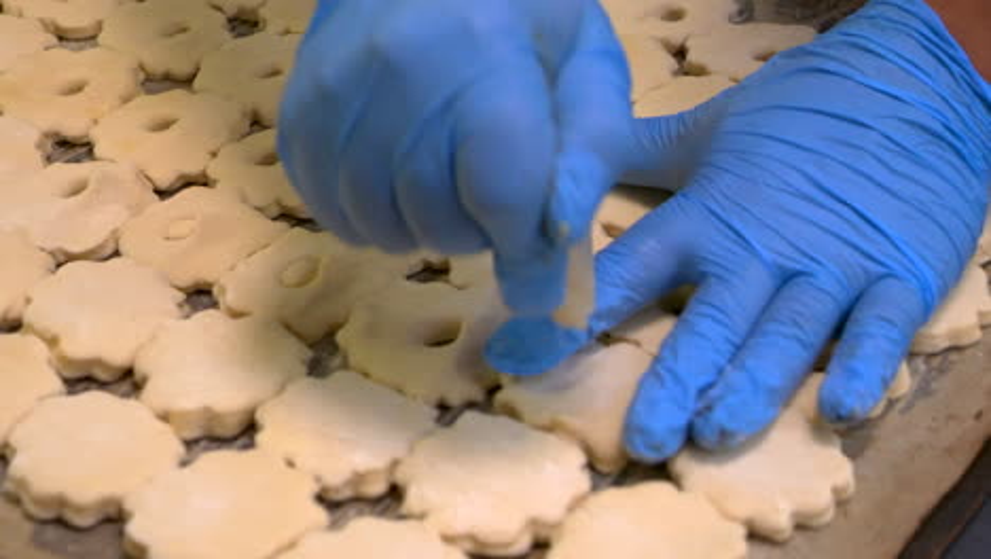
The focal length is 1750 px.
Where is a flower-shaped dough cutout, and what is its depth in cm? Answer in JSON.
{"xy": [308, 282], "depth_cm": 54.5}
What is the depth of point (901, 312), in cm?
49.6
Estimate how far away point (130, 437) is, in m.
0.491
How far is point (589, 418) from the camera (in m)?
0.489
